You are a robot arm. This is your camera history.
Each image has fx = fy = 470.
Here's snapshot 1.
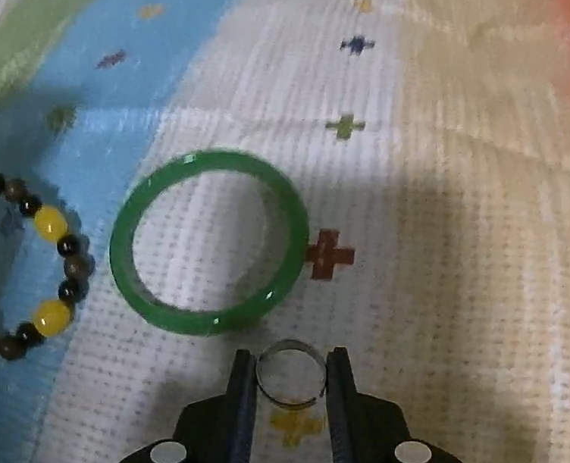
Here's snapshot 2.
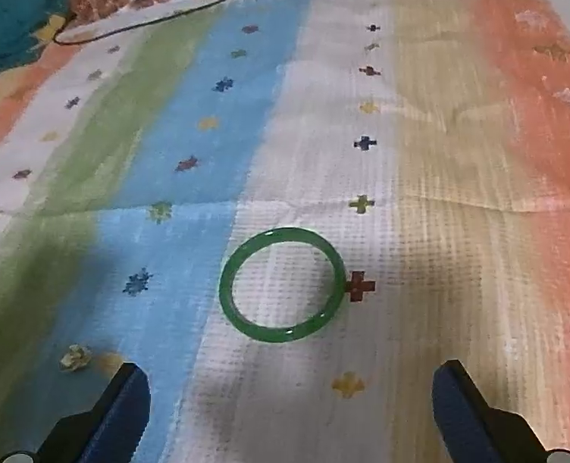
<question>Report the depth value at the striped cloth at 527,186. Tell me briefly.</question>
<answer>Looks like 27.7 centimetres.</answer>
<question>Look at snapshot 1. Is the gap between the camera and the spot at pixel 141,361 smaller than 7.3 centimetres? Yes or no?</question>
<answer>No</answer>
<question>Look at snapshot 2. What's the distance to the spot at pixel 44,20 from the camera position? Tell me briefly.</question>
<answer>The spot at pixel 44,20 sits about 69.5 centimetres away.</answer>
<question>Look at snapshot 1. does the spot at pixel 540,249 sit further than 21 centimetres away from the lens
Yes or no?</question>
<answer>No</answer>
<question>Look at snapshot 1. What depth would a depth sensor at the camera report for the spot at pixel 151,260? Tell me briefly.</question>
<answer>Looks like 16.4 centimetres.</answer>
